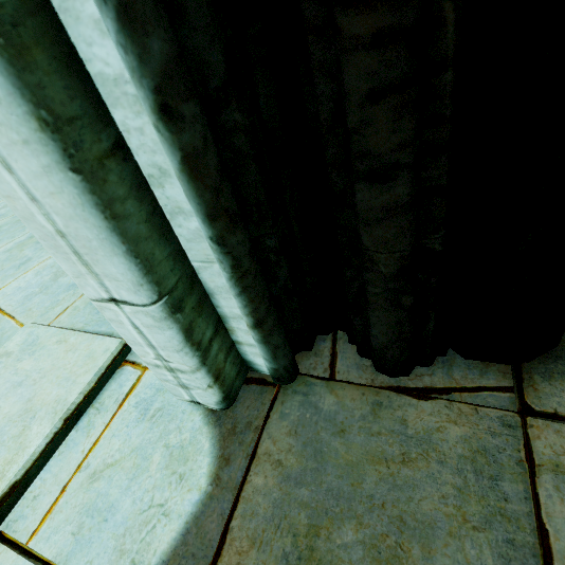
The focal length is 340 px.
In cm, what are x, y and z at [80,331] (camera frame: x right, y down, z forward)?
(-107, 26, 178)

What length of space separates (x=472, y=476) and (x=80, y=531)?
1239 mm

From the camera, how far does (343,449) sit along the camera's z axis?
1109 millimetres

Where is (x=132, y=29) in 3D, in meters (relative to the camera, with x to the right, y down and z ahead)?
(-0.26, -0.44, 0.57)

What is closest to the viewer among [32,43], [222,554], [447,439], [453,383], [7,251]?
[32,43]

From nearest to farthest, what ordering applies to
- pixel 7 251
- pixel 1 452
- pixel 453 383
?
1. pixel 453 383
2. pixel 1 452
3. pixel 7 251

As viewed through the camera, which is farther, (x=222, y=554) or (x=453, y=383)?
(x=453, y=383)

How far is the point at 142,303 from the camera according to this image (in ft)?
3.04

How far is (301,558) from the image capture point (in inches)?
36.7

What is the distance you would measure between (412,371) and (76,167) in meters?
1.20

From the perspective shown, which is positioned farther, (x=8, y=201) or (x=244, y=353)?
(x=244, y=353)

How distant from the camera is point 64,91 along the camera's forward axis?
0.65 m

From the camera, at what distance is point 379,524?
0.95 m

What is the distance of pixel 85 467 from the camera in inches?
50.6

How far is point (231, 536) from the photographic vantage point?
1.01m

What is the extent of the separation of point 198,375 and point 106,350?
724mm

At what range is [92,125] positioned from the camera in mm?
710

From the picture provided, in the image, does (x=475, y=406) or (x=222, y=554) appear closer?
(x=222, y=554)

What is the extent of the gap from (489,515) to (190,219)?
1.11 metres

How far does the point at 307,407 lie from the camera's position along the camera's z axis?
124 cm

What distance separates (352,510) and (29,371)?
1.59 m

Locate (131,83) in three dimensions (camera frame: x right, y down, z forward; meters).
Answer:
(-0.31, -0.41, 0.68)

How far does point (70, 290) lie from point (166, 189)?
1.79 meters
